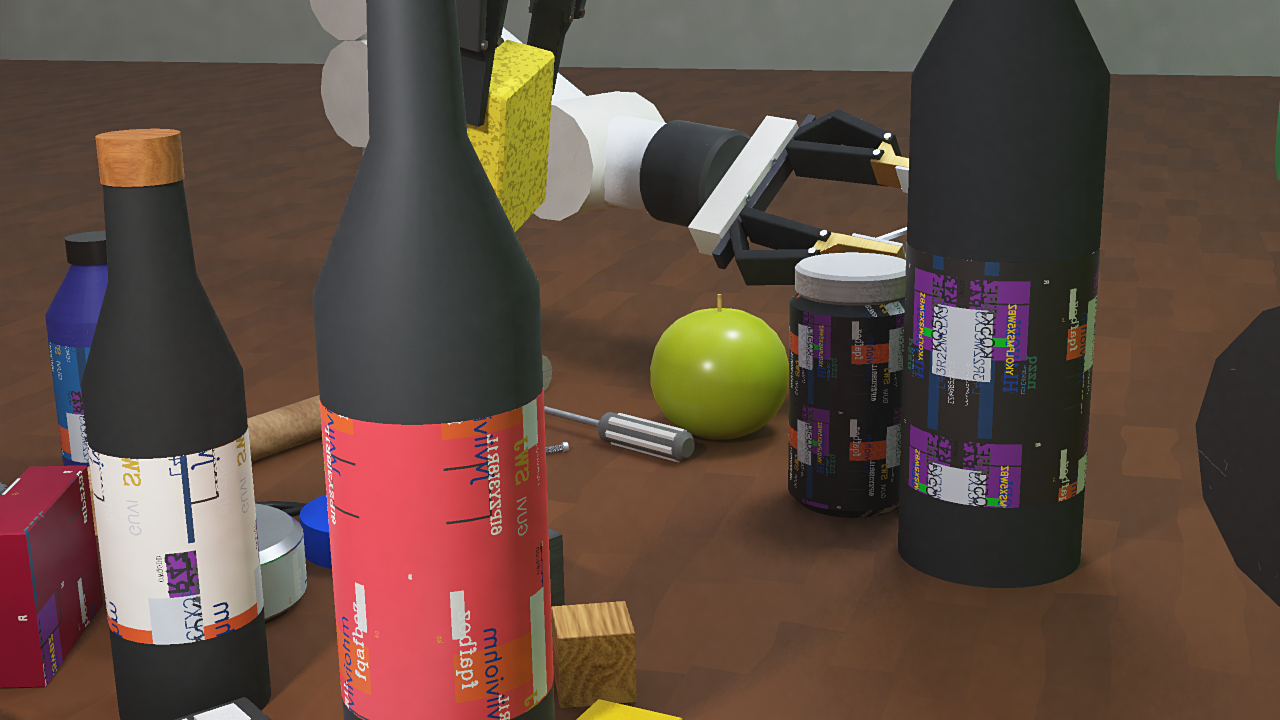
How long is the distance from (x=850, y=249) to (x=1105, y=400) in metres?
0.20

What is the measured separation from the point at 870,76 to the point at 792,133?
1973 mm

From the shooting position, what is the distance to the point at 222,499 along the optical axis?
60.9 centimetres

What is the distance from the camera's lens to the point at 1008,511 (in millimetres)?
736

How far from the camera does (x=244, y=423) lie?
0.62 meters

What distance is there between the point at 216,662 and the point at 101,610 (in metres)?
0.15

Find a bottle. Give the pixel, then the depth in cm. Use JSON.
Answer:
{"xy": [169, 454], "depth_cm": 59.3}

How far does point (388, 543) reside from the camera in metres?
0.53

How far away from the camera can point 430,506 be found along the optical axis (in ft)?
1.71

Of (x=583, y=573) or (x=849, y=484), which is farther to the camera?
(x=849, y=484)

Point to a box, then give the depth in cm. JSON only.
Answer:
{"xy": [45, 572], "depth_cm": 66.9}

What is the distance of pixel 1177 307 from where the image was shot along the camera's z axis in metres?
1.25

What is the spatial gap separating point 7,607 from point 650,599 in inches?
10.92

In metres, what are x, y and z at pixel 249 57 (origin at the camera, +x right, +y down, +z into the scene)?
(-0.841, -0.652, 3.449)

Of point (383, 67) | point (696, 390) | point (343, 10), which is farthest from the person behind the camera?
point (343, 10)

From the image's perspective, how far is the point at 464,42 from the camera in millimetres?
746

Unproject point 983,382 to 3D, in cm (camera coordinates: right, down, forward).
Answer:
(15.5, 1.0, 72.2)

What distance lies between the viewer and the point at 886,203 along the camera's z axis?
1.71 m
